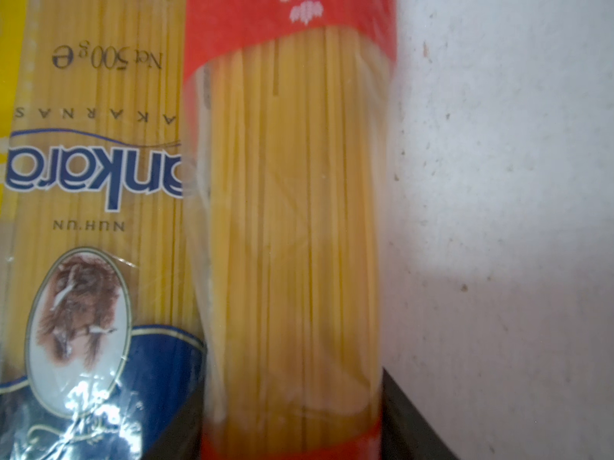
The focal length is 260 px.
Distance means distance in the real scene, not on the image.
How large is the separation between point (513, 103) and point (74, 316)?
17.7 cm

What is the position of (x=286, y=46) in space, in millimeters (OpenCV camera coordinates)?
(-7, -53, 79)

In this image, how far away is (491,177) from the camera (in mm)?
98

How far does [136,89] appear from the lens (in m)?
0.100

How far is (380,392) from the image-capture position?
77 mm

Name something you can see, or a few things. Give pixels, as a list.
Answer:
- red bag (288, 218)

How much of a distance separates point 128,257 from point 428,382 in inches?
4.65

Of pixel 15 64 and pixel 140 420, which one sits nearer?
pixel 140 420

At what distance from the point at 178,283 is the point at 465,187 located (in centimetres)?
11.4

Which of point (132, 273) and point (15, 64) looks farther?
point (15, 64)

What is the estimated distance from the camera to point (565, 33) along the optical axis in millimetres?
98

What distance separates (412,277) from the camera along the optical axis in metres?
0.100

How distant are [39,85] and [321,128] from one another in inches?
4.71

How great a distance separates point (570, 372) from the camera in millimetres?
88

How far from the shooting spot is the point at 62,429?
0.281ft

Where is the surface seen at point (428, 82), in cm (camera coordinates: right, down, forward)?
(4.8, -5.5, 10.6)

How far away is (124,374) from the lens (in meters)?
0.089

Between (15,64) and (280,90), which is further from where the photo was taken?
(15,64)
